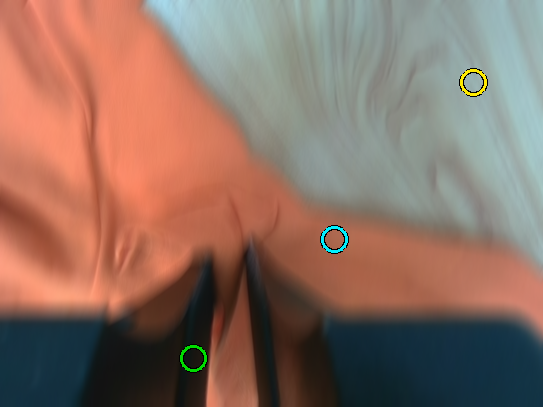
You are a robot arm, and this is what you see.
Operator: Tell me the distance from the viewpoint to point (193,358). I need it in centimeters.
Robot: 7.3 centimeters
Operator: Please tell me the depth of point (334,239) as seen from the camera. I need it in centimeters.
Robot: 15.8 centimeters
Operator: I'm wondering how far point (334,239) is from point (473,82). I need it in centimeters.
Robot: 8.1 centimeters
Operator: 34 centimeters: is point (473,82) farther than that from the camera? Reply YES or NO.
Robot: NO
